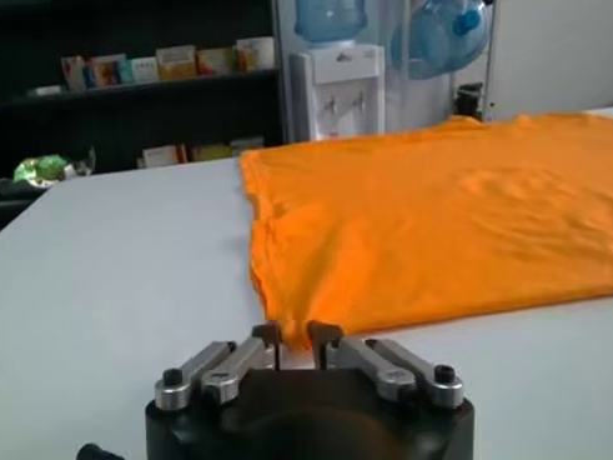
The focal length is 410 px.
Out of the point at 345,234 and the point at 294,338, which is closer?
the point at 294,338

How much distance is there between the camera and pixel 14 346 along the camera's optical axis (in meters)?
0.253

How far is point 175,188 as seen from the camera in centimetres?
51.8

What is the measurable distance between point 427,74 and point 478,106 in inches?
12.19

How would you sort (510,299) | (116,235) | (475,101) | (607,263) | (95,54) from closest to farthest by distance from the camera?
1. (510,299)
2. (607,263)
3. (116,235)
4. (95,54)
5. (475,101)

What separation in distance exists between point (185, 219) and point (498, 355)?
31.2cm

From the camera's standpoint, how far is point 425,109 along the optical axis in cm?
201.9

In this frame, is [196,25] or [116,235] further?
[196,25]

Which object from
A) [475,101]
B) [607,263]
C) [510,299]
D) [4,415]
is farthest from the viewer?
[475,101]

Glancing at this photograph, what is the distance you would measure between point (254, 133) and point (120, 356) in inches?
66.68

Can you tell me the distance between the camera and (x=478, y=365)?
22.1 cm

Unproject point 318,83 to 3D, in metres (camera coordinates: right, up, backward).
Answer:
(0.042, 0.523, -1.475)

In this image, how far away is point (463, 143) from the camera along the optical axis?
22.93 inches

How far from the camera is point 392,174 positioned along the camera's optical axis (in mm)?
491

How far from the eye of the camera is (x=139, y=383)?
21.9cm

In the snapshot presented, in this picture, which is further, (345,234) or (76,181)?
(76,181)

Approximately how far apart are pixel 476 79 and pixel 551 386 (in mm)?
2073

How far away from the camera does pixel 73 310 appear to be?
0.937 ft

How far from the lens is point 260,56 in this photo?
152.9 cm

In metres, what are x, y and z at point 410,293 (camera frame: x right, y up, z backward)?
(0.068, -0.042, -0.278)

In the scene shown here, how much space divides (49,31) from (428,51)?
4.852ft

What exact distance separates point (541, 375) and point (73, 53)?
6.347 ft

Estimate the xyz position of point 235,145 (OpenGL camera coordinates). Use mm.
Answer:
(-315, 370, -1788)
